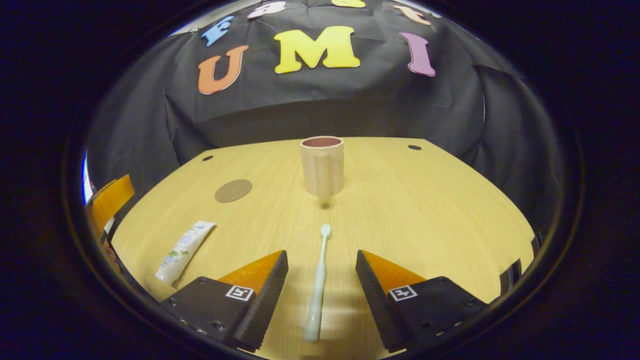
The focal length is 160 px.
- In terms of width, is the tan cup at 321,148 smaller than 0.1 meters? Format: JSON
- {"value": true}
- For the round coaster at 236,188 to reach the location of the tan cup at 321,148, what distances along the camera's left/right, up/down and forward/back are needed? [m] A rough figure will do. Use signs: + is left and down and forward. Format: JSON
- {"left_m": -0.18, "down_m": -0.07, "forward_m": -0.09}
